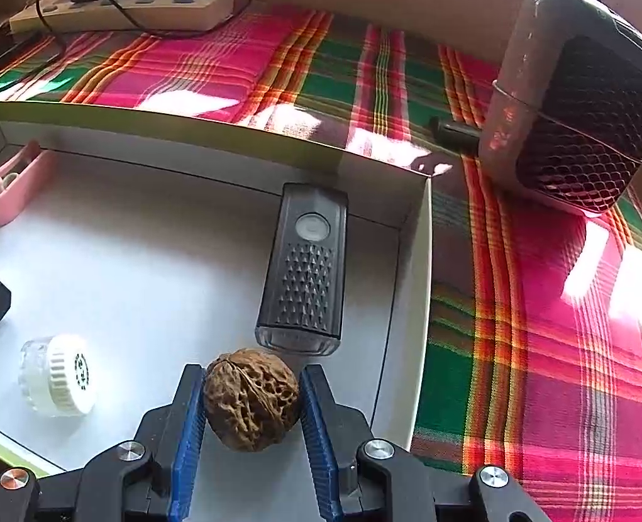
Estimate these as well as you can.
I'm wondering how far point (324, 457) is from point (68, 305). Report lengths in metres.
Around 0.117 m

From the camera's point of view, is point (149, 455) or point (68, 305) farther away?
Point (68, 305)

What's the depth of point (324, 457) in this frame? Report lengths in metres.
Around 0.077 m

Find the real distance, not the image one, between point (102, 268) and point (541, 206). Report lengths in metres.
Around 0.255 m

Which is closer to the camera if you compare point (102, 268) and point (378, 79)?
Point (102, 268)

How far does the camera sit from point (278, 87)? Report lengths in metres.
Around 0.245 m

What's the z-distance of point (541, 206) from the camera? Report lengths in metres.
Around 0.226 m

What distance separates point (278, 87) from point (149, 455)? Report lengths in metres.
Around 0.238 m

